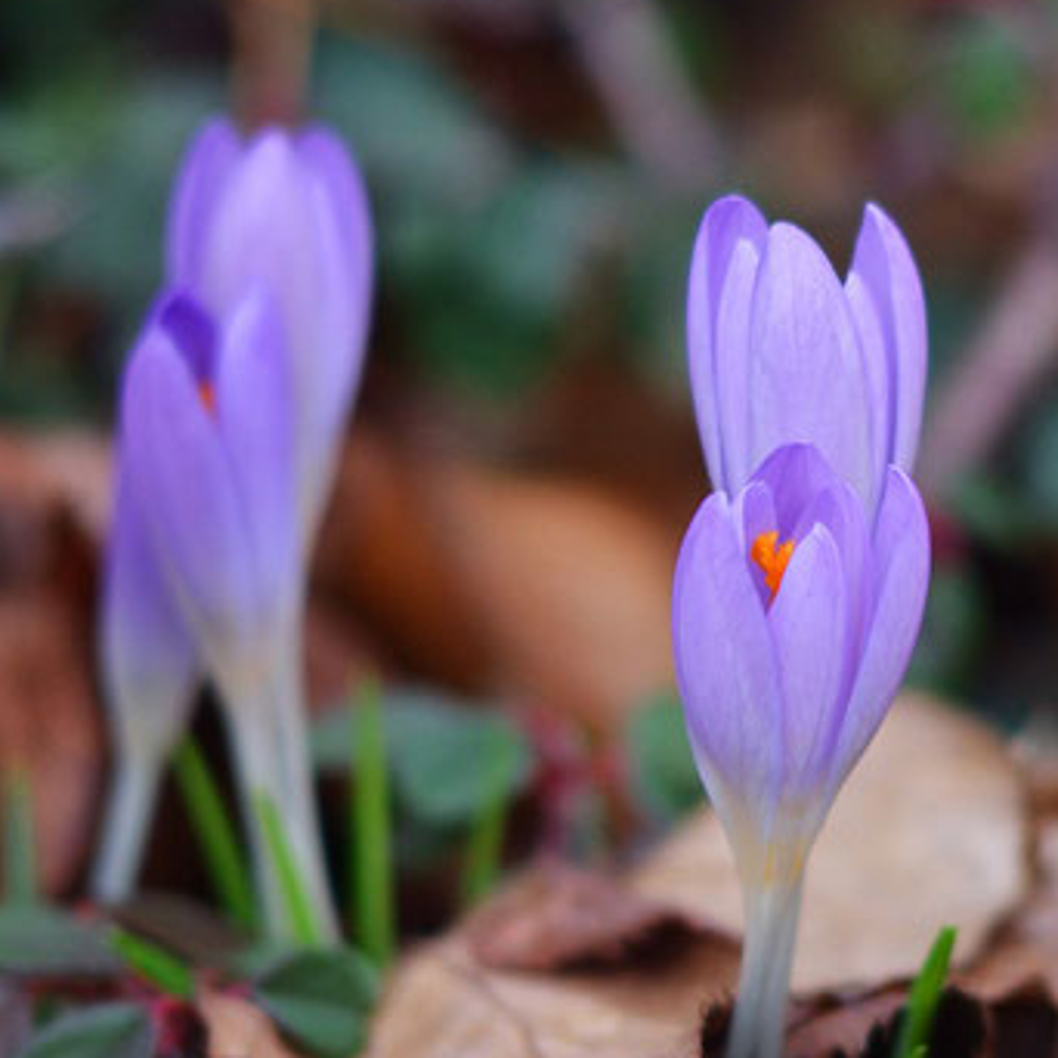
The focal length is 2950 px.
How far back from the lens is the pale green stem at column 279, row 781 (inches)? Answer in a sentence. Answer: The pale green stem at column 279, row 781 appears at a camera distance of 12.5 in.
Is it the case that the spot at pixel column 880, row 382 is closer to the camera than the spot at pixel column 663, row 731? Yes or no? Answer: Yes
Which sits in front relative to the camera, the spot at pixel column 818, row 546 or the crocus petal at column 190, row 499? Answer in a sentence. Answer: Of the spot at pixel column 818, row 546 and the crocus petal at column 190, row 499, the lower depth value goes to the spot at pixel column 818, row 546.
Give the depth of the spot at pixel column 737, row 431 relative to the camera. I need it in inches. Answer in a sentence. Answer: The range from the camera to the spot at pixel column 737, row 431 is 10.0 in.
